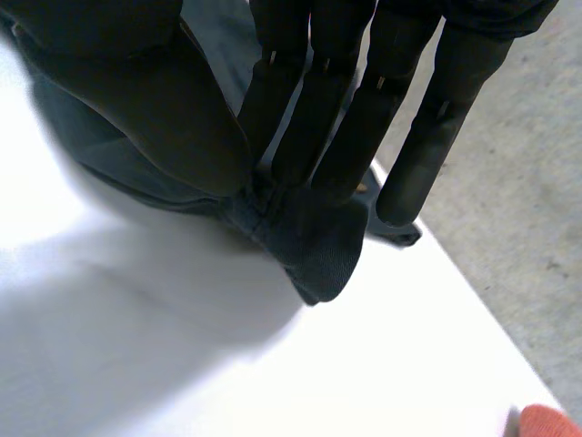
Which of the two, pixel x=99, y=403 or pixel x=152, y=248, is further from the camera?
pixel x=152, y=248
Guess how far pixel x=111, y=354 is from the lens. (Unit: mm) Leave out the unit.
131
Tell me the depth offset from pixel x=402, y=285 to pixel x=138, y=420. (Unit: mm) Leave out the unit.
-227
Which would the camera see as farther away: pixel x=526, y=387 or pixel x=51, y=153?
pixel x=526, y=387
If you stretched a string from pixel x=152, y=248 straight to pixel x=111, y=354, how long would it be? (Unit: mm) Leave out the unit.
54
